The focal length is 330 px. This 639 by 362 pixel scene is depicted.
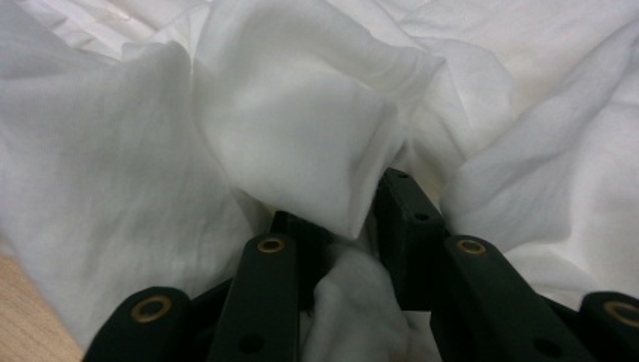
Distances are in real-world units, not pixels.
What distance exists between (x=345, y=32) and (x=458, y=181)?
75 mm

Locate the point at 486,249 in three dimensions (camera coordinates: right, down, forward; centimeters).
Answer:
(3.6, 1.5, 7.0)

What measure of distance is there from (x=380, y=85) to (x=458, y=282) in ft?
0.317

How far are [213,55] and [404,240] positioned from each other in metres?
0.097

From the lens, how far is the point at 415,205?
0.081 m

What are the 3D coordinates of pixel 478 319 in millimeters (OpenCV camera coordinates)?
(27, 23, 54)

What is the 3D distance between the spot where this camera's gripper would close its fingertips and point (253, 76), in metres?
0.058

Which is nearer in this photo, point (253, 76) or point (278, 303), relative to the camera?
point (278, 303)

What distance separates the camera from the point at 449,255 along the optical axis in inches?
2.70

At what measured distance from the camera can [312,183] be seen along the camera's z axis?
0.095 m

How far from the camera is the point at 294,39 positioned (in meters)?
0.132

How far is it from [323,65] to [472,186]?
2.88 inches

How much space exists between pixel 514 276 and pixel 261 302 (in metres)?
0.047

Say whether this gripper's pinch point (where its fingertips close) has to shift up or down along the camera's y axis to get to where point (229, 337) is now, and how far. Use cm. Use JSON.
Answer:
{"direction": "down", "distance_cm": 1.7}

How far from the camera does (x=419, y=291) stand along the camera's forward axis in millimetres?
78

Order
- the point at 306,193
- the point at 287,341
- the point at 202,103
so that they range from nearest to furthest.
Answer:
the point at 287,341 → the point at 306,193 → the point at 202,103

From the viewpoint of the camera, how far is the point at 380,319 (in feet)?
0.263

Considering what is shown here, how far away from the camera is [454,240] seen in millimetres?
73

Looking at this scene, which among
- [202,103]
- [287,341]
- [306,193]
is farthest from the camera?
[202,103]

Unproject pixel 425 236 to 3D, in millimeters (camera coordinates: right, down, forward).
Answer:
(25, 13, 75)

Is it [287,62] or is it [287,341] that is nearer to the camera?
[287,341]

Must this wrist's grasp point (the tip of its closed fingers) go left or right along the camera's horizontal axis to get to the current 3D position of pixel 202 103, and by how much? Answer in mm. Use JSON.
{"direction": "left", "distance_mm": 52}

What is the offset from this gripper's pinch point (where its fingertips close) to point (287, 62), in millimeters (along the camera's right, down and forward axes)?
(-21, -53, 16)

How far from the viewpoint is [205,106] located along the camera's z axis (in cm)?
12.0

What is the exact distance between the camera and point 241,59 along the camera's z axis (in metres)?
0.124

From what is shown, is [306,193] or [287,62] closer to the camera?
[306,193]
